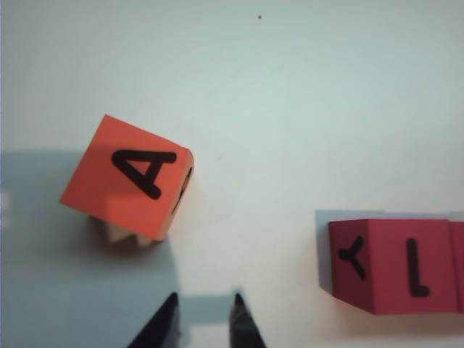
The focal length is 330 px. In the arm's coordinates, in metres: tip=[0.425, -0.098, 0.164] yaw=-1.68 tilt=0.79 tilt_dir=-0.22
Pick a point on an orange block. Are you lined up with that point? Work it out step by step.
Orange block: at (129, 180)
Where the gripper would land if it went straight down: (200, 285)
Error right in the picture: about -0.039 m
Error up in the picture: about 0.052 m
Picture right, in the arm's axes = (cos(yaw), sin(yaw)) = (cos(-1.68), sin(-1.68)) = (-0.109, -0.994)
Picture up, in the arm's axes = (-sin(yaw), cos(yaw)) = (0.994, -0.109)
Move = error right * picture right + error up * picture up = -0.039 * (-0.109, -0.994) + 0.052 * (0.994, -0.109) = (0.056, 0.033) m
Target = tip + move = (0.425, -0.098) + (0.056, 0.033) = (0.481, -0.065) m
Distance to move = sqrt(0.056^2 + 0.033^2) = 0.065 m
Lined up (within 0.02 m)? 0.065 >= 0.02, so no
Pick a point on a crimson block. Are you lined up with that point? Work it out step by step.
Crimson block: at (394, 267)
Where the gripper would land if it went straight down: (200, 285)
Error right in the picture: about 0.102 m
Error up in the picture: about 0.012 m
Picture right, in the arm's axes = (cos(yaw), sin(yaw)) = (cos(-1.68), sin(-1.68)) = (-0.109, -0.994)
Picture up, in the arm's axes = (-sin(yaw), cos(yaw)) = (0.994, -0.109)
Move = error right * picture right + error up * picture up = 0.102 * (-0.109, -0.994) + 0.012 * (0.994, -0.109) = (0.001, -0.103) m
Target = tip + move = (0.425, -0.098) + (0.001, -0.103) = (0.426, -0.201) m
Distance to move = sqrt(0.001^2 + (-0.103)^2) = 0.103 m
Lined up (within 0.02 m)? 0.103 >= 0.02, so no
